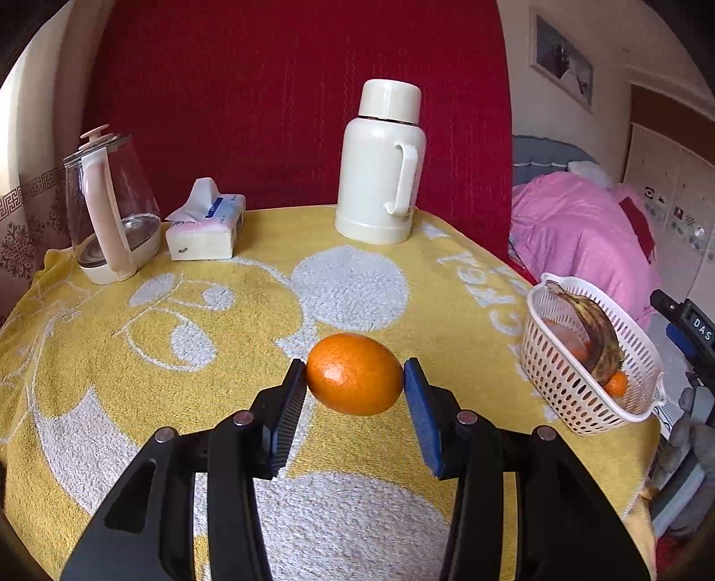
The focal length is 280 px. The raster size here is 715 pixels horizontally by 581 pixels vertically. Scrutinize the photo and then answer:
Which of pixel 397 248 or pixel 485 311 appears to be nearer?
pixel 485 311

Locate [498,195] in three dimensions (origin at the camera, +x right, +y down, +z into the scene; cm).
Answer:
(62.9, -43.5, 103.5)

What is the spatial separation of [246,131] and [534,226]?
1.274 meters

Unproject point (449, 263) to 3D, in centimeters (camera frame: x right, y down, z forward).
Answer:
(13.5, -4.4, 37.5)

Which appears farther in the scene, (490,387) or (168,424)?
(490,387)

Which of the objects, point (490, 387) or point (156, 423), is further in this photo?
point (490, 387)

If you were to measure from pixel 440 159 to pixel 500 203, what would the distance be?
371mm

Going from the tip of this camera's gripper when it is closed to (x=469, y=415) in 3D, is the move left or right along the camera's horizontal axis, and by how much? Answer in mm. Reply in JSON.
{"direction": "right", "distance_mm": 37}

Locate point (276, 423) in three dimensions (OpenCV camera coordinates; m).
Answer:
(-0.024, 0.040, 0.077)

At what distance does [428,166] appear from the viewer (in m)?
0.902

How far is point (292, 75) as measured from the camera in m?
0.651

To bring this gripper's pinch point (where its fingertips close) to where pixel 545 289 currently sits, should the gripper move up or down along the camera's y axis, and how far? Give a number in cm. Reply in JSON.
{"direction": "up", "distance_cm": 4.0}

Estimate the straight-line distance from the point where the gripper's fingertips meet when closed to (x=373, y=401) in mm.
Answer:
25

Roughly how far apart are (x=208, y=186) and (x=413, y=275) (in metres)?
0.323

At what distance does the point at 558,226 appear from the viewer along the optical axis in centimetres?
94.5

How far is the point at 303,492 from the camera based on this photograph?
0.133m

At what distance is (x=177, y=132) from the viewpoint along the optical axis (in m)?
0.615

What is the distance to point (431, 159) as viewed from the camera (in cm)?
89.7

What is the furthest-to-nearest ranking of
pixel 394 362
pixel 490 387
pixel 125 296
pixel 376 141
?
pixel 376 141
pixel 125 296
pixel 490 387
pixel 394 362

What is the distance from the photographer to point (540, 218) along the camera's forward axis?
1085 mm

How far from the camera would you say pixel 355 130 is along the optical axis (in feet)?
1.077

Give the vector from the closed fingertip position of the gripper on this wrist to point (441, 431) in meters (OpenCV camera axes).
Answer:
(0.026, 0.006, -0.058)

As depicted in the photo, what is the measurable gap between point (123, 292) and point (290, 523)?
30.9 cm

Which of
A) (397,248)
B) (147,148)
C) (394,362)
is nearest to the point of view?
(394,362)

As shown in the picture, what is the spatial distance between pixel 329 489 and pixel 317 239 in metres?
0.325

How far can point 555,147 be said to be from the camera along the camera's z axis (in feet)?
4.194

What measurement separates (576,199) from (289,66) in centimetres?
139.0
